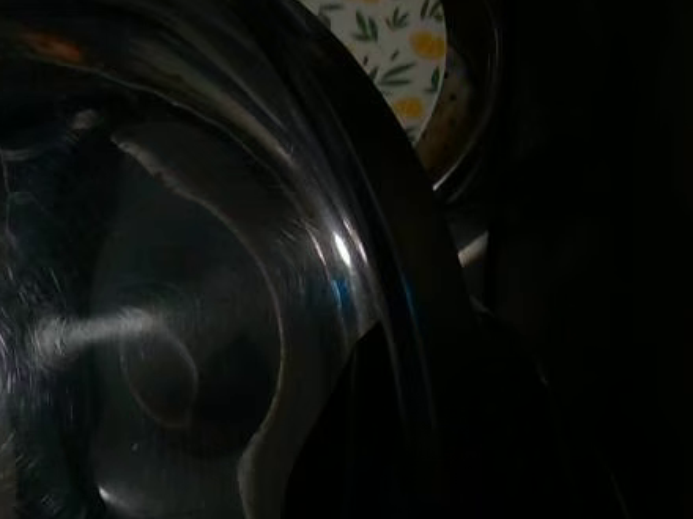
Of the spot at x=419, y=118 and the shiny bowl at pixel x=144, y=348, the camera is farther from the spot at x=419, y=118.
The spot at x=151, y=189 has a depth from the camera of 14 centimeters.
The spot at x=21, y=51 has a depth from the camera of 14 centimeters.
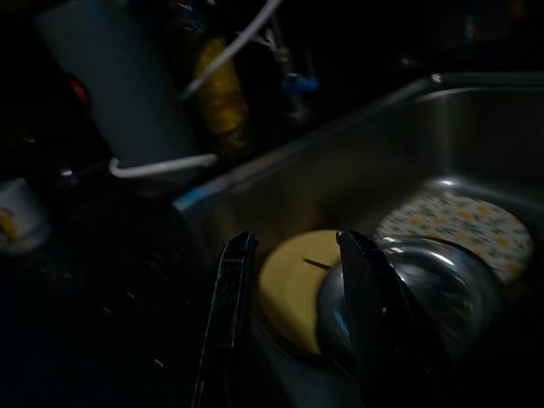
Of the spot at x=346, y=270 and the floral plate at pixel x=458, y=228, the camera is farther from the floral plate at pixel x=458, y=228.
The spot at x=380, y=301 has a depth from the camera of 8 centimeters.
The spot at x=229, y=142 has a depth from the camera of 52 centimeters.
